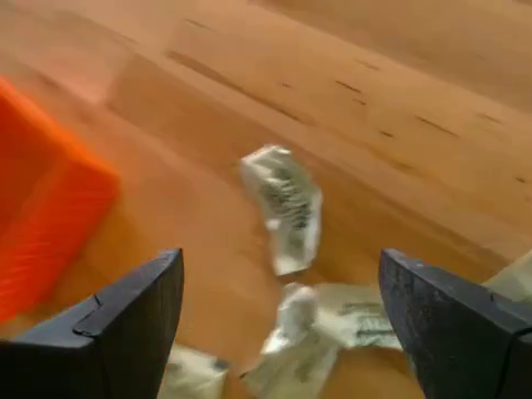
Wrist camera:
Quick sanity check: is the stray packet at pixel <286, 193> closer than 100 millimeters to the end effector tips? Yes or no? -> yes
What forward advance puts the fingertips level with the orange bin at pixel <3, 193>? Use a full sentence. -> Along the gripper's pointing direction, the orange bin at pixel <3, 193> lies ahead of the fingertips by 118 millimeters.
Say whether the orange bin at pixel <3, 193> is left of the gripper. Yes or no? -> yes
